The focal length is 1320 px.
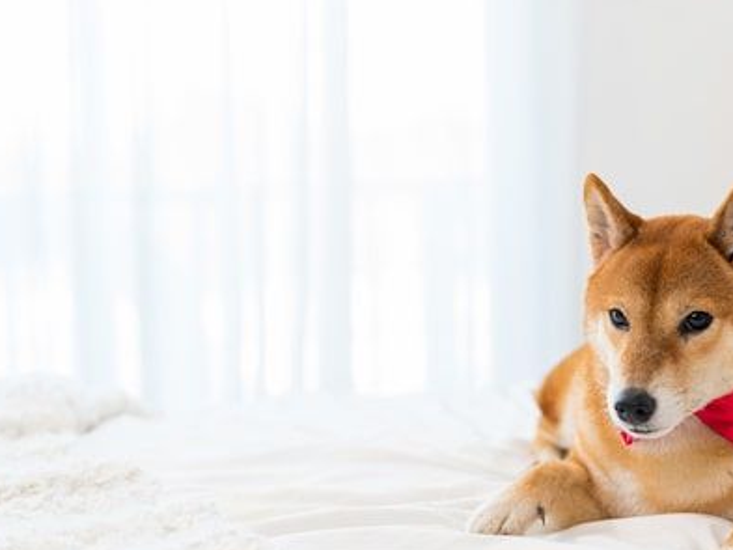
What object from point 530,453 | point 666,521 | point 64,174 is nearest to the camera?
point 666,521

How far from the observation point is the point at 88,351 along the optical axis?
3.20 metres

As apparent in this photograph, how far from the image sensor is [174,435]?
191 centimetres

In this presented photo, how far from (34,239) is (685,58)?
5.86 feet

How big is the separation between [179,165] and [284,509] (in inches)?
75.3

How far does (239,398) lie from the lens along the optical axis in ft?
10.9

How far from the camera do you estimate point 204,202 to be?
3.28 metres

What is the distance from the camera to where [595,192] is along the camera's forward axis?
5.08ft

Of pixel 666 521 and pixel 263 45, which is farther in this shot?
pixel 263 45

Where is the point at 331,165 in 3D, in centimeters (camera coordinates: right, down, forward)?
(-9, -27, 331)

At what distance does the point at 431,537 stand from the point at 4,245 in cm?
205

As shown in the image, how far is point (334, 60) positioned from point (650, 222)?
1834 mm

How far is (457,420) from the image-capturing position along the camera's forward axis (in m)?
2.03

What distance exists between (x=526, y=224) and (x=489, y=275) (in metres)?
0.17

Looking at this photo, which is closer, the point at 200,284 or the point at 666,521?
the point at 666,521

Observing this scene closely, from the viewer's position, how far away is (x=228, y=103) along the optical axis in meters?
3.24

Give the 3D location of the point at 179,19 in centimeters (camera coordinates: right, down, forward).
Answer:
(-44, -61, 322)

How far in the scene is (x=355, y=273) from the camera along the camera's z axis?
11.3 feet

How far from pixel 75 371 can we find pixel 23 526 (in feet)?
6.04

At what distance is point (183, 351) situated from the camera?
3.29 meters

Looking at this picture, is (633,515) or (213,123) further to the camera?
(213,123)

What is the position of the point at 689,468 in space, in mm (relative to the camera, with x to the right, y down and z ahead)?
(366, 220, 1474)

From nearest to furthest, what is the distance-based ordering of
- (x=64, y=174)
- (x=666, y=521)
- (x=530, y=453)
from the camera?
1. (x=666, y=521)
2. (x=530, y=453)
3. (x=64, y=174)
